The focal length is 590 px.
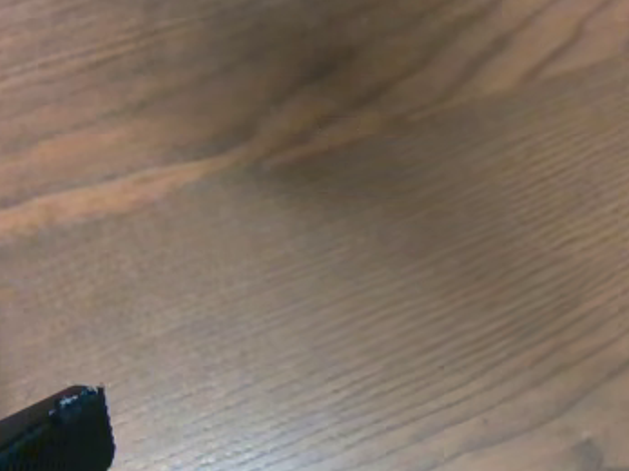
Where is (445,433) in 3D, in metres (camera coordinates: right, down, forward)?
(0.063, 0.095, 0.278)

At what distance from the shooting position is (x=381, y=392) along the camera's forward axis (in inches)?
11.07

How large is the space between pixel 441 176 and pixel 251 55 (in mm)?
116

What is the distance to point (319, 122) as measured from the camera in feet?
0.986

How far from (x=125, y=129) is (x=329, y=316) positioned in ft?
0.443

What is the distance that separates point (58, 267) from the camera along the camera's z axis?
0.290 m

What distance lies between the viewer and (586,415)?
279 mm

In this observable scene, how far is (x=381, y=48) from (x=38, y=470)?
0.268m

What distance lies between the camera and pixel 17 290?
0.288 metres

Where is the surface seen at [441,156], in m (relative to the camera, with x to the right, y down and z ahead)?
(0.066, -0.041, 0.298)

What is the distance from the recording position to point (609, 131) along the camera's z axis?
301 mm

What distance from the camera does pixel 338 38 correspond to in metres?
0.307

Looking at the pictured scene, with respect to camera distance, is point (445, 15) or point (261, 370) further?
point (445, 15)

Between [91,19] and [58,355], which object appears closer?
[58,355]

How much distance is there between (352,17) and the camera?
0.309 metres

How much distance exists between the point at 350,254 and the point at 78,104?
0.152 m

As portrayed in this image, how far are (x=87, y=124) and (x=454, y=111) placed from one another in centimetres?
18.3

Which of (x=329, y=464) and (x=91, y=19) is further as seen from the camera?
(x=91, y=19)

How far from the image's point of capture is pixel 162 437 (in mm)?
278

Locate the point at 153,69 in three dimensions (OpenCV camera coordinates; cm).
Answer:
(-7.9, -8.3, 30.4)

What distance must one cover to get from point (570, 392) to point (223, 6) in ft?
0.866
